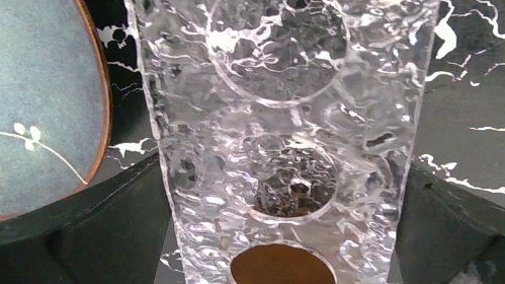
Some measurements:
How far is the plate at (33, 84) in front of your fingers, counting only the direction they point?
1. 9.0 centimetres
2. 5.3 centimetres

2. 5.3 centimetres

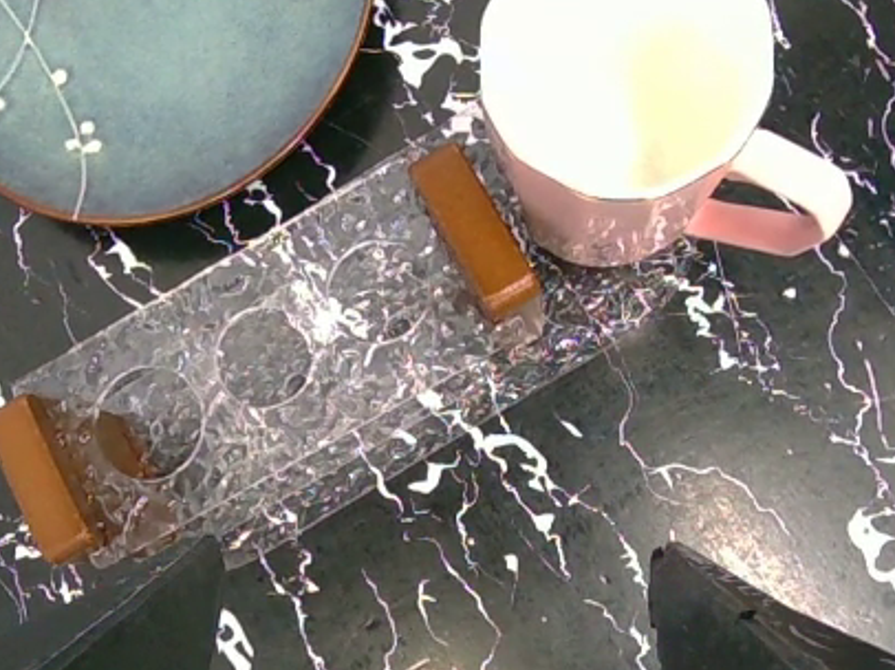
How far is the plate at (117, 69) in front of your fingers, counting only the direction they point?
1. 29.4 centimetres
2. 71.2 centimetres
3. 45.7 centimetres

1. 29.4 centimetres

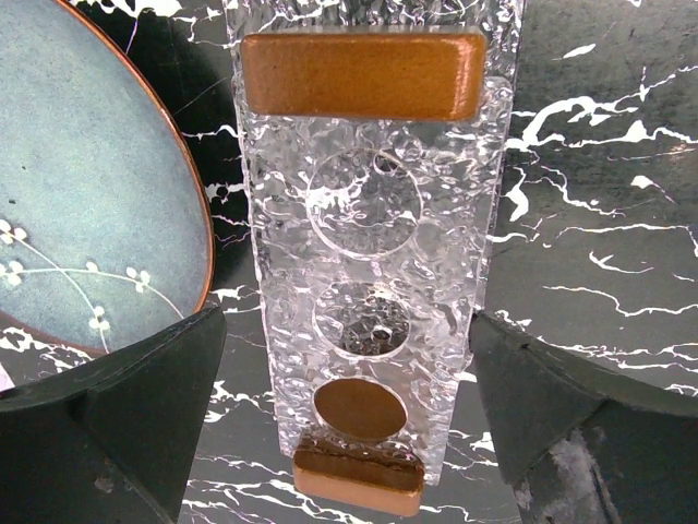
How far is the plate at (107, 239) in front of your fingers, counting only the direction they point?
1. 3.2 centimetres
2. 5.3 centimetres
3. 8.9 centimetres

3. 8.9 centimetres

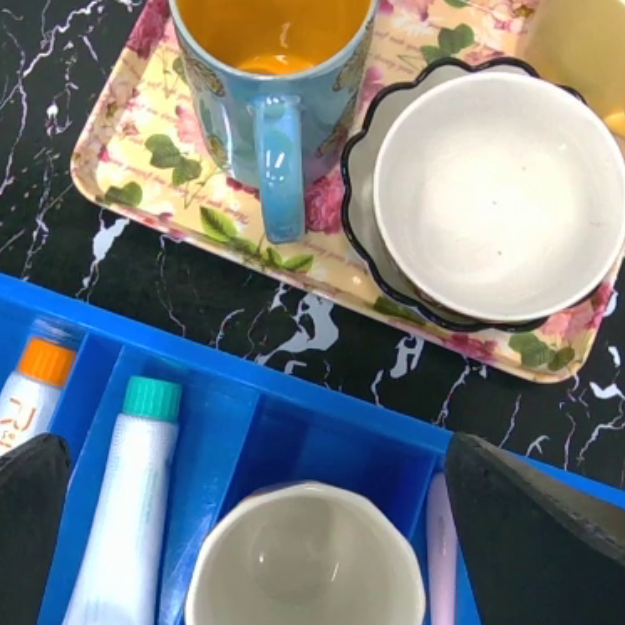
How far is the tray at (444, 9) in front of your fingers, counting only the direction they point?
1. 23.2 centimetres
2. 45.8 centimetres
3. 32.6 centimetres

3. 32.6 centimetres

